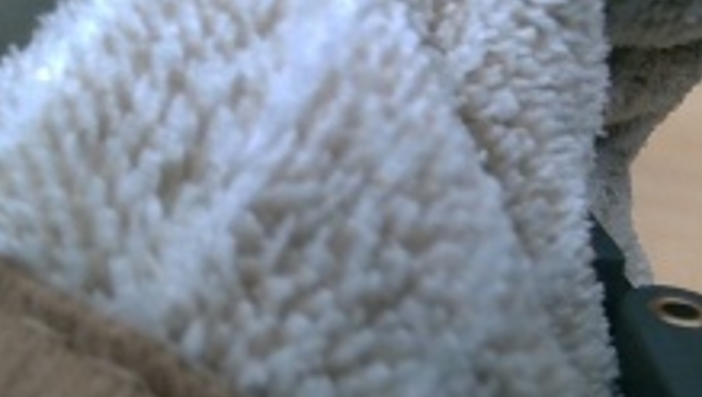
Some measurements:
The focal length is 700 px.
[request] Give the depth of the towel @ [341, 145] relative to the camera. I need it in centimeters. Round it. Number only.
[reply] 6
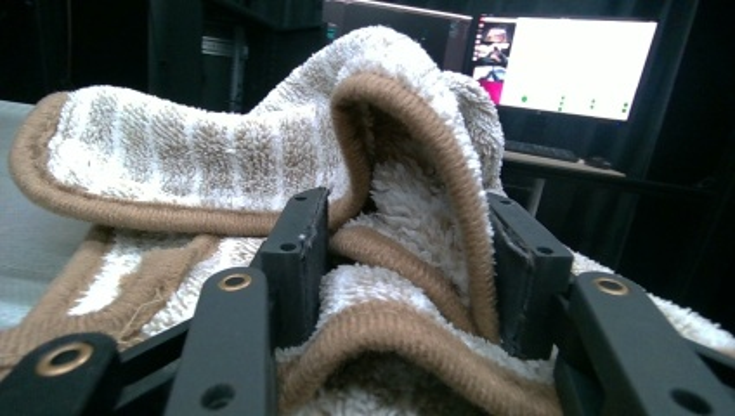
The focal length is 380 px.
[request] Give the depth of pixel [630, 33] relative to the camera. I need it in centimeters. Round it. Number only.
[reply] 127
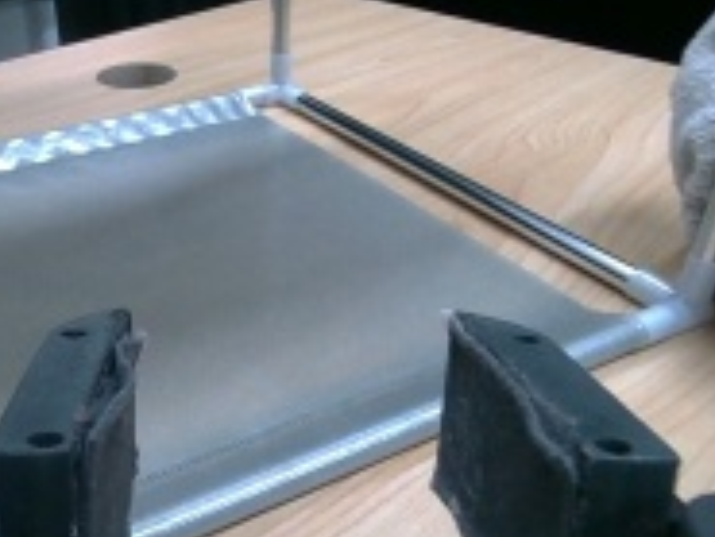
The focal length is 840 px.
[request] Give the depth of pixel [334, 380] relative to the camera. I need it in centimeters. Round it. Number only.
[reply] 27
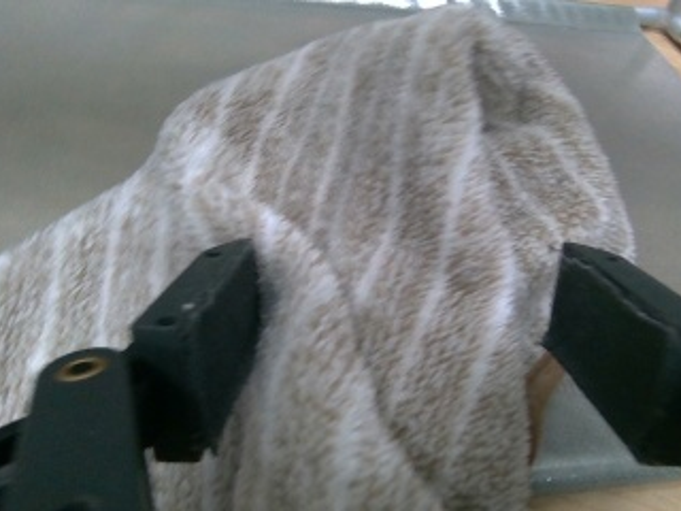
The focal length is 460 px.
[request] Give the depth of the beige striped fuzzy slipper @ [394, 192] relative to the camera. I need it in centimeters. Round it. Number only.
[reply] 9
